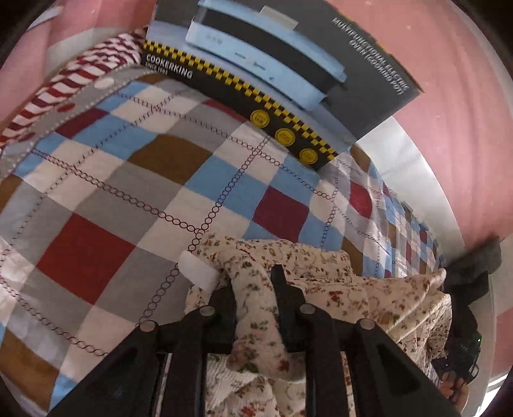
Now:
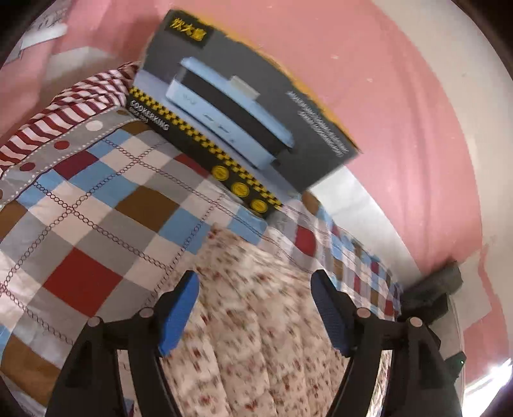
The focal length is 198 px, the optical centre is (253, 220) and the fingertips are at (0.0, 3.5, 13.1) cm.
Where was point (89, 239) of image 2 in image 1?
[93, 201]
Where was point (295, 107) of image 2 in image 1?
[343, 36]
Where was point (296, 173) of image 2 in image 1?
[351, 113]
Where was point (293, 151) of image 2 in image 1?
[346, 87]
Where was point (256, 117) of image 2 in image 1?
[299, 49]
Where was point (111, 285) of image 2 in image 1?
[120, 258]
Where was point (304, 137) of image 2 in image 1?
[357, 70]
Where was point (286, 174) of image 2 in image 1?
[339, 115]
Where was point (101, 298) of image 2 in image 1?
[107, 276]
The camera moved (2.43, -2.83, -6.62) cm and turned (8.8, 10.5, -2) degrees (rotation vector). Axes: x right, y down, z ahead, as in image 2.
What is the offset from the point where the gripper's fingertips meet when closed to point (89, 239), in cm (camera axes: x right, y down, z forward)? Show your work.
Same point in image 1: (93, 201)
Lens distortion: too large to triangulate
Depth by eye ≈ 18.1 cm
Right of the camera ≈ -20.3 cm
Down from the camera ≈ 2.4 cm
From the fingertips = (right, down, depth) - fingertips = (-20.3, 2.4, 18.1) - (0.0, 3.5, 13.1) = (-20.3, -1.1, 5.0) cm
Is that point where the fingertips would close? no
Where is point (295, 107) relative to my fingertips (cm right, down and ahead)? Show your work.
Same point in image 1: (343, 36)
Lens distortion: too large to triangulate
Depth by eye ≈ 25.8 cm
Right of the camera ≈ 6.3 cm
Down from the camera ≈ -17.0 cm
From the fingertips = (right, down, depth) - fingertips = (6.3, -17.0, 25.8) - (0.0, 3.5, 13.1) = (6.3, -20.5, 12.7) cm
Is that point where the fingertips would close? no
